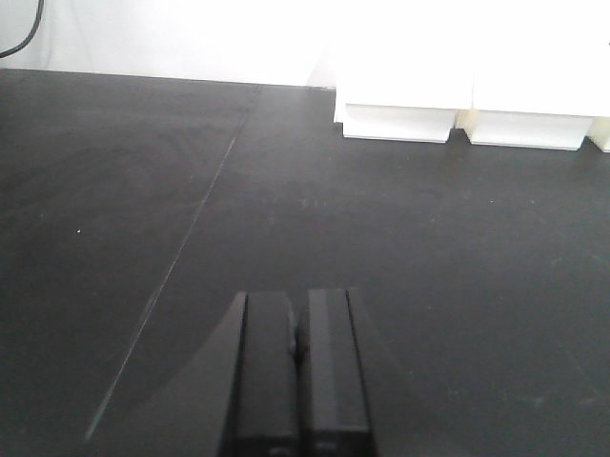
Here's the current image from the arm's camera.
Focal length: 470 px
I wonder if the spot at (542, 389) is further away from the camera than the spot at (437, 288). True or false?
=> false
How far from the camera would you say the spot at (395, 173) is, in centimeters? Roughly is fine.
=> 51
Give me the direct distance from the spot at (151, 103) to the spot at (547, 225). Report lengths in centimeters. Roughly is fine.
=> 53
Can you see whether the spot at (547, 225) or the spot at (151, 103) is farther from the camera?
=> spot at (151, 103)
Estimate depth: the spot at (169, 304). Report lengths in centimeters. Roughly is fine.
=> 34
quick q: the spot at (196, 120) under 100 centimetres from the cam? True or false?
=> true
